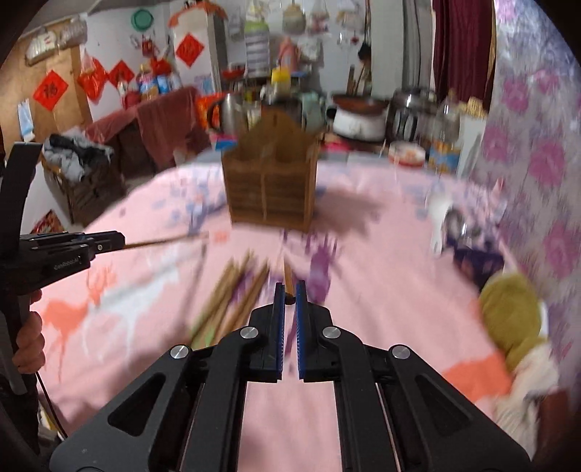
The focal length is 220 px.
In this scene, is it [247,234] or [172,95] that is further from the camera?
[172,95]

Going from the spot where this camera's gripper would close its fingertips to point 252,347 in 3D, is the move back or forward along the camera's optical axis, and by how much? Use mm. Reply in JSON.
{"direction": "back", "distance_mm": 61}

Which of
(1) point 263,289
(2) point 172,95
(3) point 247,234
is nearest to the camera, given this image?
(1) point 263,289

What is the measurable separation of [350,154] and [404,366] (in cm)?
79.6

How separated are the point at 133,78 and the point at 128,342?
3040 mm

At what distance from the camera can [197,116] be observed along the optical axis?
1.85 meters

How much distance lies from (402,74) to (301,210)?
7.071 feet

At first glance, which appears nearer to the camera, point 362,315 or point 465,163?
point 362,315

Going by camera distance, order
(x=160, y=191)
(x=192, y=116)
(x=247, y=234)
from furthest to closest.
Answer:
1. (x=192, y=116)
2. (x=160, y=191)
3. (x=247, y=234)

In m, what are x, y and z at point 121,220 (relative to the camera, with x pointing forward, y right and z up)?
(0.425, -0.407, 0.026)

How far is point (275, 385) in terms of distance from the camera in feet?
0.59

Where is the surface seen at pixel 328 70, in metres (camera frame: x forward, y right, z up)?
(1.880, 0.394, 1.689)

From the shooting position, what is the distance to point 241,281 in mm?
293

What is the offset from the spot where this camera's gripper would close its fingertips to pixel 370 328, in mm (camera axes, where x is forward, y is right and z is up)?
(94, 89, -72)

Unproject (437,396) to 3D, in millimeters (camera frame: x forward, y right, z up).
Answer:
(39, 41, -46)

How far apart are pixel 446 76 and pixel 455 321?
3.323 feet

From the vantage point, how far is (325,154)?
0.74 m

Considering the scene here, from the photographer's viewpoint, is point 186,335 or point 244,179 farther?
point 244,179

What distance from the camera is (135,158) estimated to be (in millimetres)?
2014

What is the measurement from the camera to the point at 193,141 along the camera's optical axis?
1993 mm

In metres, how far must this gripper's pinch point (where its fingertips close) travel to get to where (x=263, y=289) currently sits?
0.16

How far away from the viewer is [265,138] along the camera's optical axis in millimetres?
357

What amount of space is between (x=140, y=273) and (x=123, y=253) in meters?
0.08

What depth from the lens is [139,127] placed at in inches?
50.49

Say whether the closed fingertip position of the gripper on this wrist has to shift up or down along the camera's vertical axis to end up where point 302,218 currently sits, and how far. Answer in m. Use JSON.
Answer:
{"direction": "up", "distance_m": 0.059}

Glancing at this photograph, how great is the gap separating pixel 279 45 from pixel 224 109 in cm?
151.6

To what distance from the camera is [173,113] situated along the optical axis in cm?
158.2
